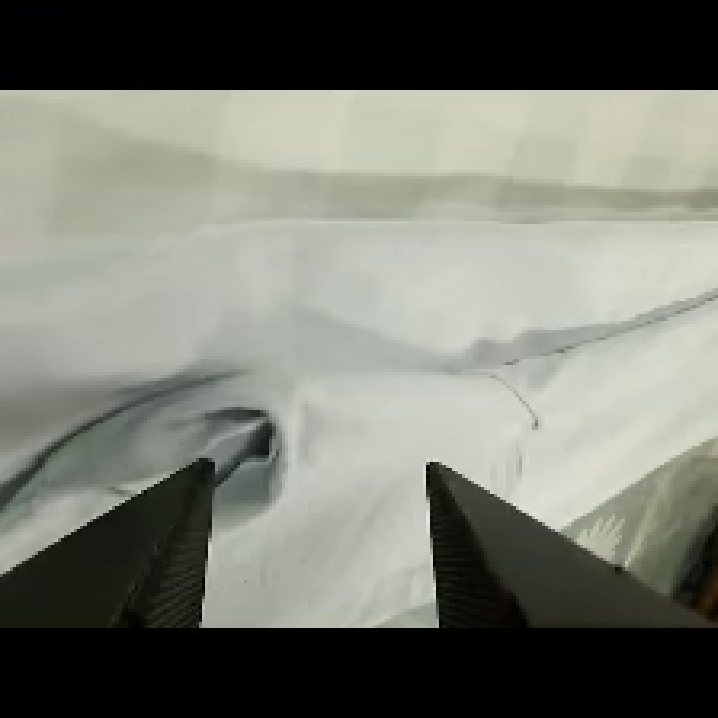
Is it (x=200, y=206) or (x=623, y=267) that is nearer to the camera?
(x=200, y=206)

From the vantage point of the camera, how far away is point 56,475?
201mm

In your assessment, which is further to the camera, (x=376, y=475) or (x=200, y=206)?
(x=376, y=475)

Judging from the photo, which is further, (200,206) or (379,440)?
(379,440)

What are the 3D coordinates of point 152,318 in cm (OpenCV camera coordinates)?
(-4.7, -1.3, 19.8)

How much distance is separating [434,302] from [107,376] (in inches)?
4.79

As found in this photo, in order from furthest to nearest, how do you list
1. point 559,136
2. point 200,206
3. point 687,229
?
1. point 687,229
2. point 559,136
3. point 200,206

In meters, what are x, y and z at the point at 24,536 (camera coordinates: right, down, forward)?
(-0.081, 0.043, 0.201)

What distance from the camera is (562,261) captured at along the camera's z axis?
315 millimetres

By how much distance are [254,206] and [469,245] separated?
0.095 m

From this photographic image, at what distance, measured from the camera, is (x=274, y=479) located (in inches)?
10.01

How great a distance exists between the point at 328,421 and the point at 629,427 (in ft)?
0.840

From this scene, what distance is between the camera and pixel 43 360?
183mm

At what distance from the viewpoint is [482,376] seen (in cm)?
31.7

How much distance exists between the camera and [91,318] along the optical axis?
186 millimetres

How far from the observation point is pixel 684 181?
347 mm

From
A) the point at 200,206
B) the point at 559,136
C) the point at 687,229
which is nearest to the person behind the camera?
the point at 200,206

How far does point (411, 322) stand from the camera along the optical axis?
26.9 cm

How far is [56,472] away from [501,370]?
0.192m

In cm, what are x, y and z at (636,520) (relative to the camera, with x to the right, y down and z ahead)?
(21.1, 10.5, 53.8)

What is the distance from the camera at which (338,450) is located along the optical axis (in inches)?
10.80

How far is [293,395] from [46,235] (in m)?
0.097

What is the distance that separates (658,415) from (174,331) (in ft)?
1.181
